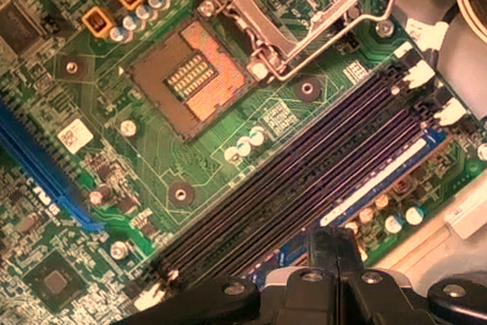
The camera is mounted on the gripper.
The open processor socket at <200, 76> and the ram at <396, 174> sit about 9 cm from each other.
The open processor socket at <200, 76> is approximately 4 cm in width.
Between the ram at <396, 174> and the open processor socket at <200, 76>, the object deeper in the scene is the open processor socket.
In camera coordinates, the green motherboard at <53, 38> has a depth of 21 cm.
